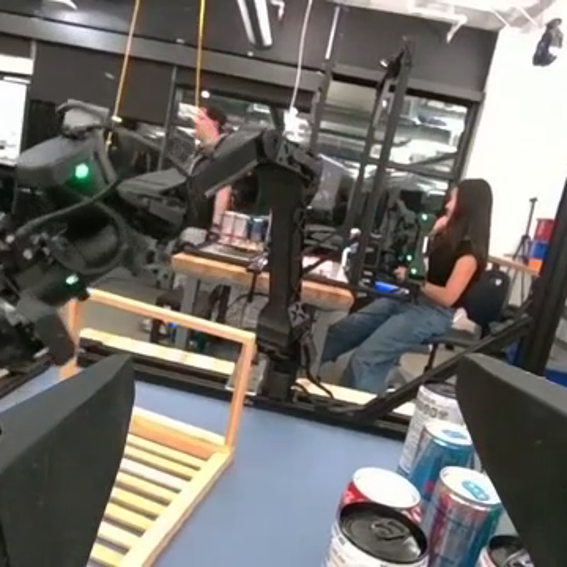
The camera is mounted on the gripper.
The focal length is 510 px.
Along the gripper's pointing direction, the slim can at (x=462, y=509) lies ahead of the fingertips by 22.4 centimeters.
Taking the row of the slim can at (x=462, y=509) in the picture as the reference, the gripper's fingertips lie above it.
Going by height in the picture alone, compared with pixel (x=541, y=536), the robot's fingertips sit higher.
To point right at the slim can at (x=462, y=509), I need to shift 15.9 centimeters to the right and 24.9 centimeters down.
